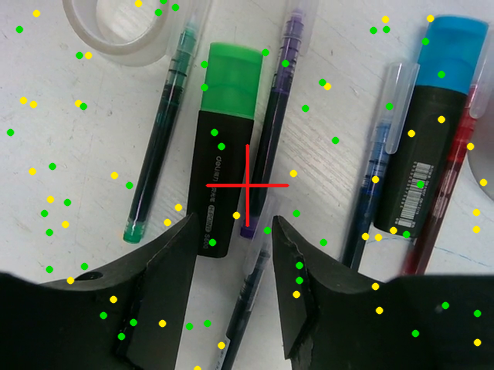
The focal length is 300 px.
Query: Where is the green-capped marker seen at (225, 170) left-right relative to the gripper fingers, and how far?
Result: Looks like 0.004 meters to the left.
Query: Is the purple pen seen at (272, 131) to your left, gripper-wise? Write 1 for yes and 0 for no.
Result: 0
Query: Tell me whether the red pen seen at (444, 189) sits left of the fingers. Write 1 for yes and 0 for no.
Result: 0
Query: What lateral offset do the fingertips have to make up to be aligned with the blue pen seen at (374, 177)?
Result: Around 0.070 meters to the right.
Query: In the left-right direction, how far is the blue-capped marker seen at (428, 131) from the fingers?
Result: 0.092 meters to the right, approximately.
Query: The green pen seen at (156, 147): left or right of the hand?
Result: I'd say left.
